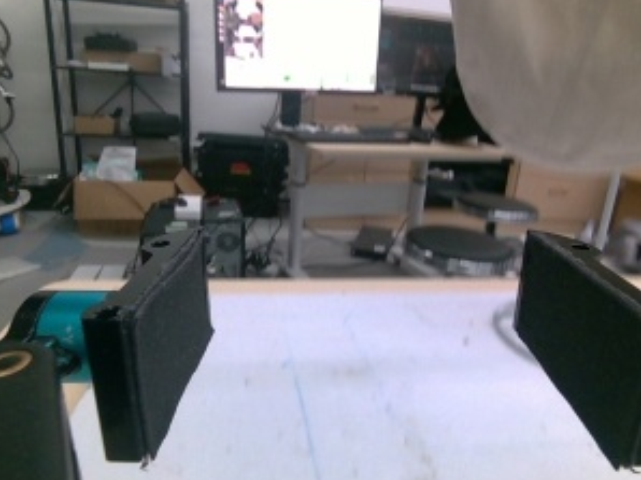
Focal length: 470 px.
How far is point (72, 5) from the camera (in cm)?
270.5
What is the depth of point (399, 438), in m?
0.268
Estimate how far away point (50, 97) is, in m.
2.771
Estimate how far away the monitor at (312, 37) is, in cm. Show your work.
Physical size ≈ 58.5 cm
Edges: (218, 33), (377, 40)
Apparent size = √((377 - 218)² + (40 - 33)²) = 159 px
Distance = focal length × physical size / apparent size = 470 × 58.5 / 159 = 172.9 cm
